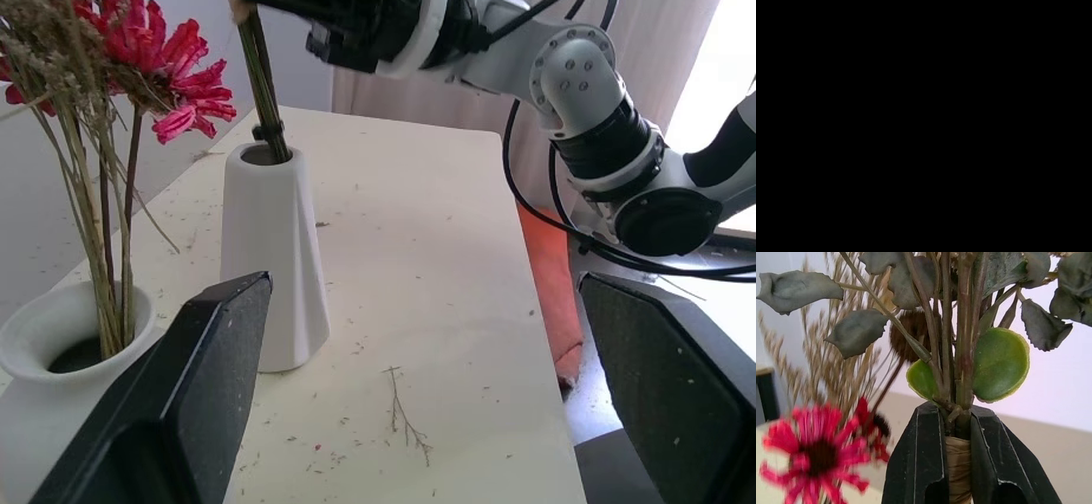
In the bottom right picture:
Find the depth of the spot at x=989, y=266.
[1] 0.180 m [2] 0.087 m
[2] 0.087 m
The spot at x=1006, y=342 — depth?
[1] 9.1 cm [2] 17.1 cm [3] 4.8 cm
[1] 9.1 cm
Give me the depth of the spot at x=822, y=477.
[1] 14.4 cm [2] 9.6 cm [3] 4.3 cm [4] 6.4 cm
[1] 14.4 cm
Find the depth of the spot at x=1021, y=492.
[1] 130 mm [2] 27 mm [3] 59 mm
[3] 59 mm
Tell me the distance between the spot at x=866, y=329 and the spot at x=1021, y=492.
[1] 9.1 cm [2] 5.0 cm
[1] 9.1 cm
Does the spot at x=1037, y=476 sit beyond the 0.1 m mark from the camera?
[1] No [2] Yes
[1] No
